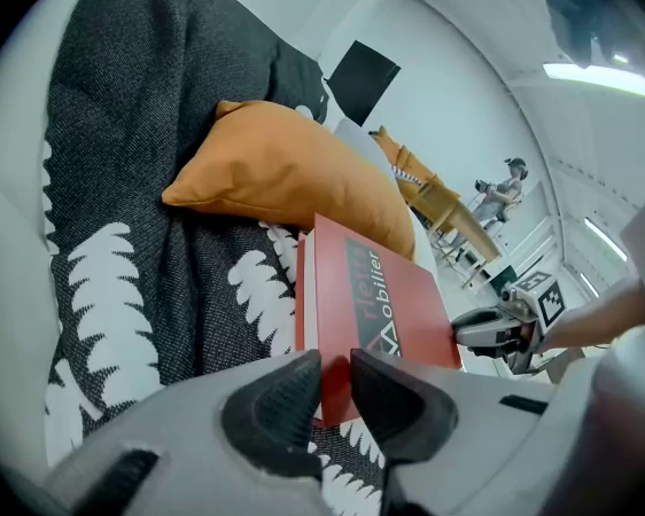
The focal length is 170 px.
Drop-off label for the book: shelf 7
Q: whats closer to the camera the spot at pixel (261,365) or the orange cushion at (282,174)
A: The spot at pixel (261,365).
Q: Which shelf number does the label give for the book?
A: Shelf 7
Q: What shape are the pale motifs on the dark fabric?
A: They are shaped like leaves or fern fronds.
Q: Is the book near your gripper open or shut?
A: It's shut.
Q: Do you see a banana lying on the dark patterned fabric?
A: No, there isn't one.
